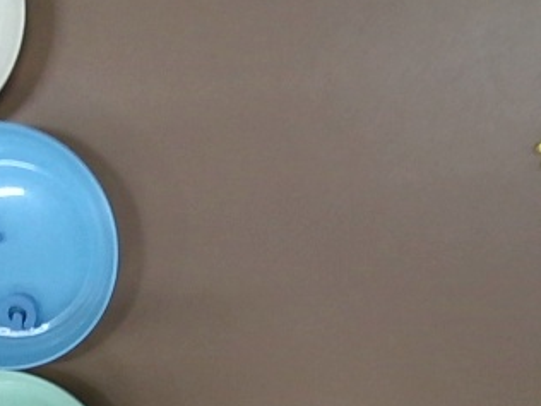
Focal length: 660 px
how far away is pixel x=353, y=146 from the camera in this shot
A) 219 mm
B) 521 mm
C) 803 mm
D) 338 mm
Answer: B) 521 mm
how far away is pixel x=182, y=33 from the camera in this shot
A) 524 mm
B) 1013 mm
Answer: A) 524 mm
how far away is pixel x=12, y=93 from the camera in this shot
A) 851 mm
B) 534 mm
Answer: B) 534 mm
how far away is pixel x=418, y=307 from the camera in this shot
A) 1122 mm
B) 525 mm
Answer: B) 525 mm
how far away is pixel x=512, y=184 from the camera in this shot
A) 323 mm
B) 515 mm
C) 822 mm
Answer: B) 515 mm
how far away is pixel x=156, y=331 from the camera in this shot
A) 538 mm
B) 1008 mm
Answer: A) 538 mm
